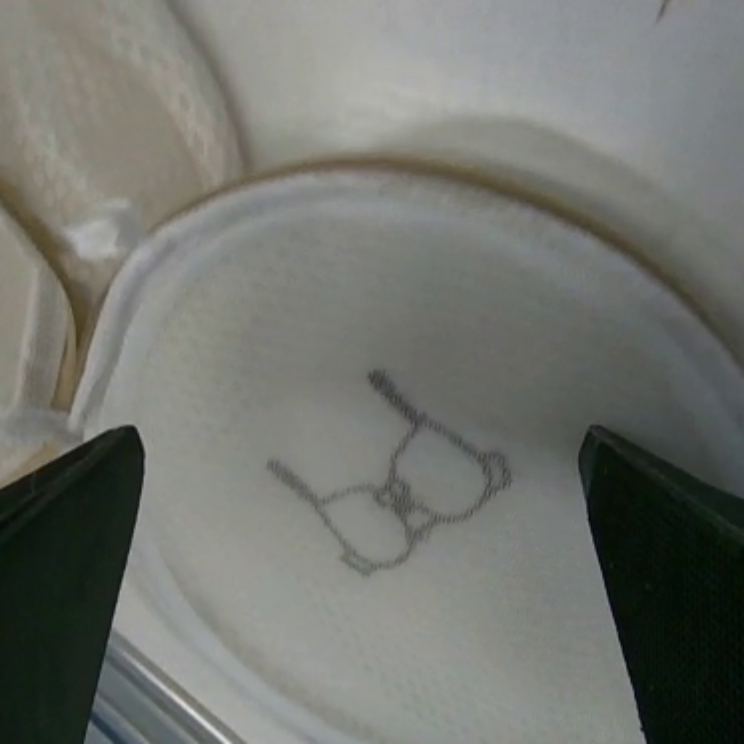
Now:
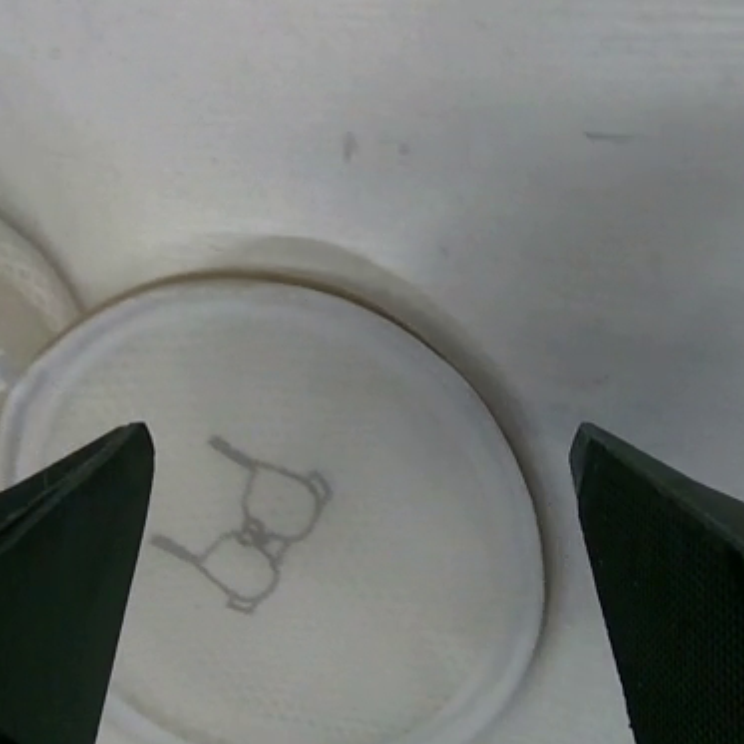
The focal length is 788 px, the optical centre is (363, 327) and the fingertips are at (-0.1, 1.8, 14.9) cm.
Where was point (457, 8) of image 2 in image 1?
out of view
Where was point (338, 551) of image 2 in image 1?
[497, 544]
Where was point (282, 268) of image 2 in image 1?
[517, 172]
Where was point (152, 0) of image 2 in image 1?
out of view
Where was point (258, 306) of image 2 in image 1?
[470, 221]
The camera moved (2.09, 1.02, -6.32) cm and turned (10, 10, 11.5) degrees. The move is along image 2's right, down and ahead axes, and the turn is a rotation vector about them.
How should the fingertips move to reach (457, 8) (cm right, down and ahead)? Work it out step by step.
Same point in image 1: out of view, so can't triangulate
Depth: about 18.0 cm
Right of the camera = (x - centre x) * depth / focal length = (457 - 363) * 18.0 / 788 = 2.1 cm
Down from the camera = (y - centre y) * depth / focal length = (8 - 327) * 18.0 / 788 = -7.3 cm
From the fingertips = (right, down, depth) - fingertips = (2.1, -7.3, 18.0) - (-0.1, 1.8, 14.9) = (2.2, -9.1, 3.1) cm
If I closed now, would that point be between the fingertips? no
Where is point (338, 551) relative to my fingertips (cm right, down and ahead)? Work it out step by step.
Same point in image 1: (497, 544)
Lens distortion: small
Corrected for the turn = (497, 544) rotated by (-10, -10, -11.5) degrees = (419, 675)
Disparity in y = 675 - 551 = 124 px
Pixels from centre = 675 - 327 = 348 px
Depth = (focal length * move down - pixels from centre * move ahead) / disparity = (788 * 1.02 - 348 * (-6.32)) / 124 = (803.76 - (-2199.36)) / 124 = 3003.12 / 124 = 24.2 cm
Right of the camera = (x - centre x) * depth / focal length = (338 - 363) * 24.2 / 788 = -0.8 cm
Down from the camera = (y - centre y) * depth / focal length = (551 - 327) * 24.2 / 788 = 6.9 cm
From the fingertips = (right, down, depth) - fingertips = (-0.8, 6.9, 24.2) - (-0.1, 1.8, 14.9) = (-0.7, 5.1, 9.3) cm
If I closed now, would that point be between the fingertips? no
